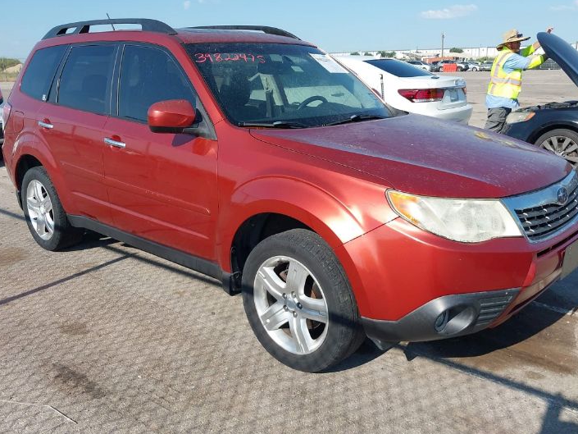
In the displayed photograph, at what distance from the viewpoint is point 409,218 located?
102 inches

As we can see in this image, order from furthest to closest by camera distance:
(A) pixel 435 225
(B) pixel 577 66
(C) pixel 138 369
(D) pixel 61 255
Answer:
(B) pixel 577 66
(D) pixel 61 255
(C) pixel 138 369
(A) pixel 435 225

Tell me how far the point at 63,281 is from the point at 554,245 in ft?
11.5

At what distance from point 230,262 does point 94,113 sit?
171 centimetres

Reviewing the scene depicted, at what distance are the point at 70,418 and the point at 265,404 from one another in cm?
94

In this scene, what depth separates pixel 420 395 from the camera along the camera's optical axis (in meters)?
2.94

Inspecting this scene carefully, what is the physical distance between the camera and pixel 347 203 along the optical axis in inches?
107

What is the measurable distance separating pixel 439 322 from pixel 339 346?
520 millimetres

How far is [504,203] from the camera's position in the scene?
2.69 metres

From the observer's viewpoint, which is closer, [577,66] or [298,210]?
[298,210]

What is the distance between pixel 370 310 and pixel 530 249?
0.80 metres

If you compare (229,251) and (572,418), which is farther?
(229,251)

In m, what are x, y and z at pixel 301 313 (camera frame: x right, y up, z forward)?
(0.07, -0.51, 3.06)

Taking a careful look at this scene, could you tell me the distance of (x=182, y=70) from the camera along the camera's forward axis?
3620 mm

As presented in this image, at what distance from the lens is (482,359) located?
3254 mm

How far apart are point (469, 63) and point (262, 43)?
73.2 m

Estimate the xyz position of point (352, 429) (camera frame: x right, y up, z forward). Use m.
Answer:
(0.30, -0.98, 2.66)

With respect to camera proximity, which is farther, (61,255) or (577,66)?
(577,66)

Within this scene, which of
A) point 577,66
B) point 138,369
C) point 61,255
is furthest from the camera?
point 577,66

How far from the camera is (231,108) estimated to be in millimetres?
3469

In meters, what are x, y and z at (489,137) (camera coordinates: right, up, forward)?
(1.26, 0.50, 3.63)

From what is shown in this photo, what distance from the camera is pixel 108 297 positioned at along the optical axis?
418cm

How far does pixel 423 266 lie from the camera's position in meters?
2.56
